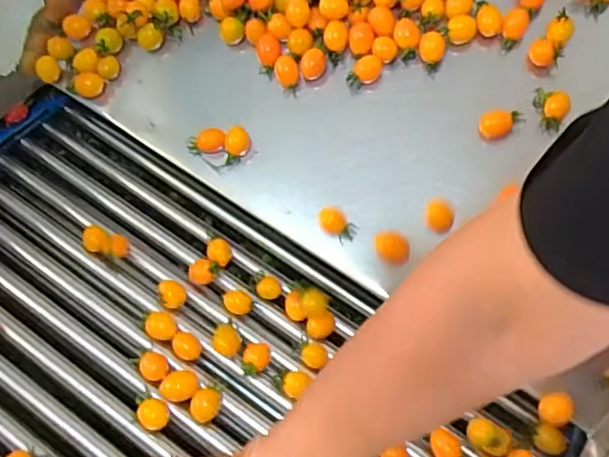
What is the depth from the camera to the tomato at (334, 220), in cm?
57.1
